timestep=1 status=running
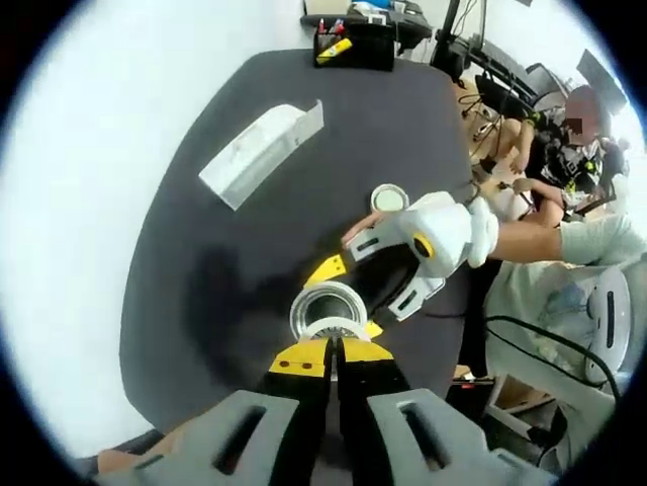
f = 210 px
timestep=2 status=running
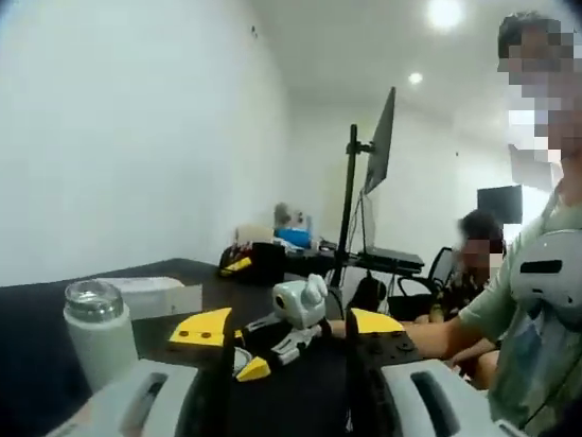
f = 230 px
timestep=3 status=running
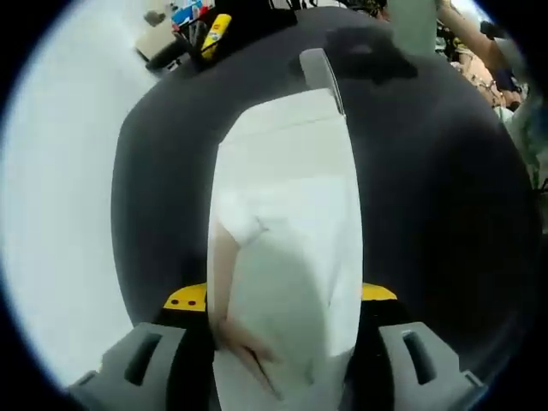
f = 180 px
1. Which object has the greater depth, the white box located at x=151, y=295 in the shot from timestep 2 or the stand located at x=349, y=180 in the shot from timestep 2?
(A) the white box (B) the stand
(B) the stand
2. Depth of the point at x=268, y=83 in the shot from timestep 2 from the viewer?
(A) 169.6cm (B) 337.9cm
(A) 169.6cm
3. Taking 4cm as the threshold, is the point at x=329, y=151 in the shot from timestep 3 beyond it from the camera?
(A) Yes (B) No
(A) Yes
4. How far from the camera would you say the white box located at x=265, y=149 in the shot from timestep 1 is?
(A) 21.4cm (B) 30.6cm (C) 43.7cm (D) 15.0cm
(B) 30.6cm
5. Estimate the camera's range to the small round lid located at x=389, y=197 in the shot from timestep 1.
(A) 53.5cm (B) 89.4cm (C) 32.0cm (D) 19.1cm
(C) 32.0cm
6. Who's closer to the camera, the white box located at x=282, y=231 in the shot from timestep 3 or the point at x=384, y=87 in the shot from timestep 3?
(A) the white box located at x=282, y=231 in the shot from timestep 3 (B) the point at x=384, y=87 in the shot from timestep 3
(A) the white box located at x=282, y=231 in the shot from timestep 3
